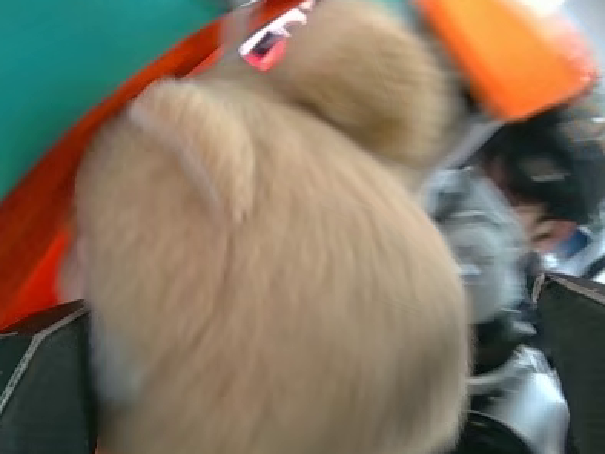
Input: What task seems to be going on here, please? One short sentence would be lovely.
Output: The gripper seems to be picking up or handling a soft, furry item.
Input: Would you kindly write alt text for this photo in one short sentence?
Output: A blurry close-up of a tan plush toy between the dark fingers of a gripper, with orange and green surfaces behind it.
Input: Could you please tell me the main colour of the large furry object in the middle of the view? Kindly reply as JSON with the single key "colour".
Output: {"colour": "tan"}
Input: Please report the distance between the lens and the plush toy @ <274, 276>. Tell me briefly.
Output: It's 8.2 centimetres away.
Input: dist point <9, 163> to the plush toy @ <274, 276>? Tell me briefly.
Output: 4.0 centimetres
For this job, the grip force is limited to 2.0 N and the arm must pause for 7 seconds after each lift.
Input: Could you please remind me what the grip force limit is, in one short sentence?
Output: The grip force is limited to 2.0 N.
